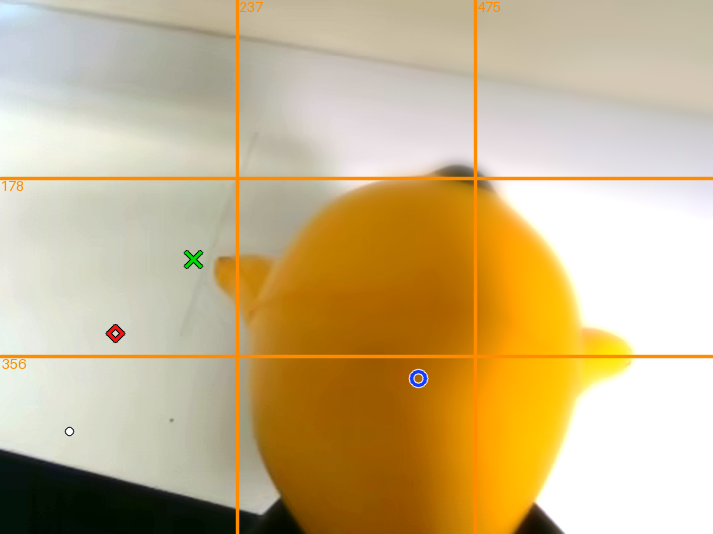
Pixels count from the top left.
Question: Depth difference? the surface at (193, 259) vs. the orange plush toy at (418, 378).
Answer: Taking the orange plush toy at (418, 378) as the reference, the surface at (193, 259) is farther away by 13.8cm.

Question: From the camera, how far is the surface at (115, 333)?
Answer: The image puts the surface at (115, 333) at a depth of 19.2cm.

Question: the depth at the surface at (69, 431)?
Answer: The distance between the lens and the surface at (69, 431) is 17.9cm.

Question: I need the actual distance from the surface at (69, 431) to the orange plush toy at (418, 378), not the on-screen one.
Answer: The 3D distance between the surface at (69, 431) and the orange plush toy at (418, 378) comes to 16.2cm.

